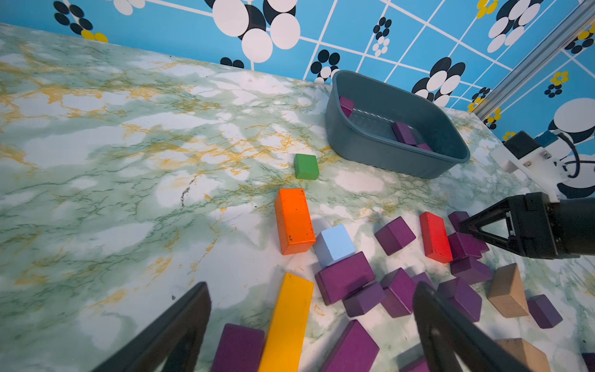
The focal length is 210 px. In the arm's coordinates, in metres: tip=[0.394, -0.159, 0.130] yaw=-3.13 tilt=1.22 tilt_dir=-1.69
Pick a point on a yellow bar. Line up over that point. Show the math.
Yellow bar: pixel (290, 322)
Spot straight below the gripper: (264, 328)
Gap right in the picture ~ 0.019 m
Gap up in the picture ~ 0.004 m
Picture right, in the arm's axes = (cos(yaw), sin(yaw)) = (cos(-3.13), sin(-3.13)) = (-1.000, -0.012)
Picture up, in the arm's axes = (-sin(yaw), cos(yaw)) = (0.012, -1.000)
Move = gap right * picture right + gap up * picture up = 0.019 * (-1.000, -0.012) + 0.004 * (0.012, -1.000) = (-0.019, -0.004) m
New position = tip + move = (0.394, -0.159) + (-0.019, -0.004) = (0.375, -0.163) m
Length of the move = sqrt((-0.019)**2 + (-0.004)**2) = 0.019 m
Lined up before moving (within 0.02 m)? 0.019 < 0.02, so yes
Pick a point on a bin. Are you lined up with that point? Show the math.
Bin: pixel (371, 148)
Spot straight below the gripper: (264, 328)
Gap right in the picture ~ 0.118 m
Gap up in the picture ~ 0.203 m
Picture right, in the arm's axes = (cos(yaw), sin(yaw)) = (cos(-3.13), sin(-3.13)) = (-1.000, -0.012)
Picture up, in the arm's axes = (-sin(yaw), cos(yaw)) = (0.012, -1.000)
Move = gap right * picture right + gap up * picture up = 0.118 * (-1.000, -0.012) + 0.203 * (0.012, -1.000) = (-0.116, -0.204) m
New position = tip + move = (0.394, -0.159) + (-0.116, -0.204) = (0.278, -0.363) m
Length of the move = sqrt((-0.116)**2 + (-0.204)**2) = 0.235 m
Lined up (within 0.02 m)? 0.235 >= 0.02, so no
